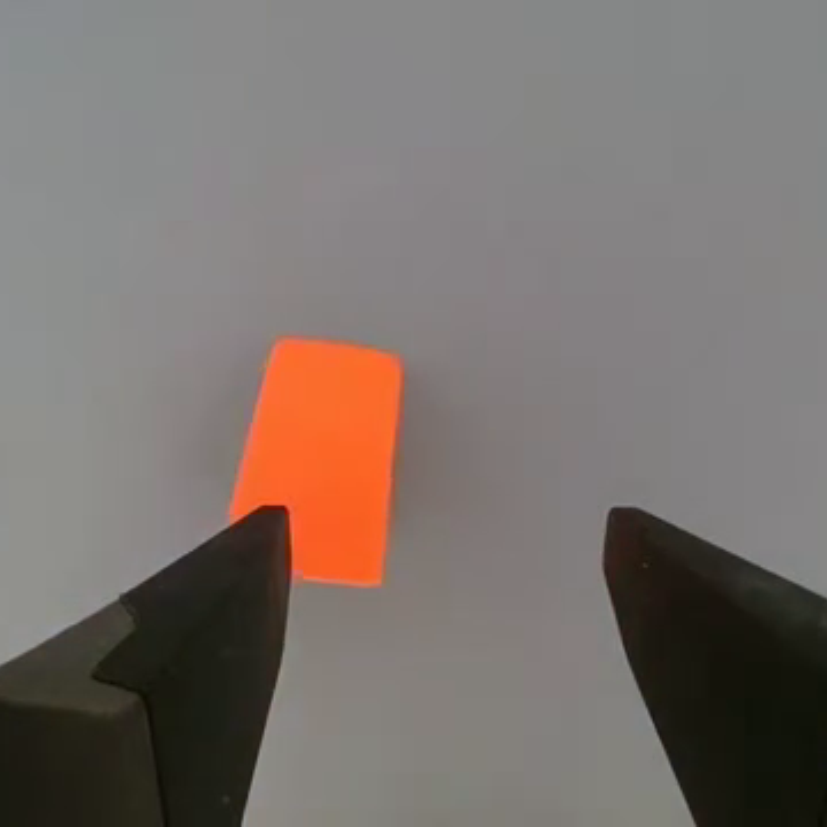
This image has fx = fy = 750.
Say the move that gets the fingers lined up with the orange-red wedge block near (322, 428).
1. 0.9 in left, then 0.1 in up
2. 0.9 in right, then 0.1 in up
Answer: 1.
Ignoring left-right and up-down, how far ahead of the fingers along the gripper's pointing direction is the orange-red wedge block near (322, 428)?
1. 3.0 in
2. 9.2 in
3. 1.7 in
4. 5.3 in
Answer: 3.
